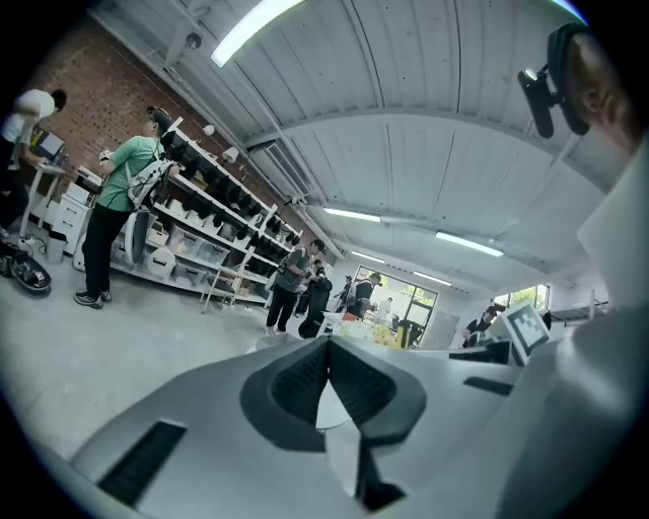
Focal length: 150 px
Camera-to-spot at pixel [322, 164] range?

roughly 2.42m

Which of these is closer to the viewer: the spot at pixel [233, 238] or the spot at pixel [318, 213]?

the spot at pixel [233, 238]

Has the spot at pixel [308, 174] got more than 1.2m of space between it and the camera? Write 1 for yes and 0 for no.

1

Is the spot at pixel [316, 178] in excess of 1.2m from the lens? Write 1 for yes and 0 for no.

1

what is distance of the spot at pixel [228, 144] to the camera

roughly 2.06m

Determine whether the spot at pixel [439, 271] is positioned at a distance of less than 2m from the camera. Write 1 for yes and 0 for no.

0

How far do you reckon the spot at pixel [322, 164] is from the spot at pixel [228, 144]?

roughly 1.76m

